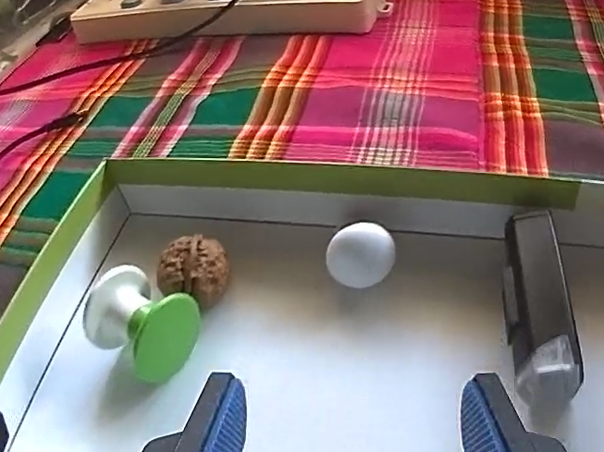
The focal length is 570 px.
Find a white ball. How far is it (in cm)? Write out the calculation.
Position in the image: (360, 252)
Opposite edges: (326, 255), (395, 255)
Apparent size = 395 − 326 = 69 px
Real size ≈ 2.5 cm
Depth = focal length × real size / apparent size = 570 × 2.5 / 69 = 20.7 cm
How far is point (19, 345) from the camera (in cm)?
18.9
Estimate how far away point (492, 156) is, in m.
0.267
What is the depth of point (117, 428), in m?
0.187
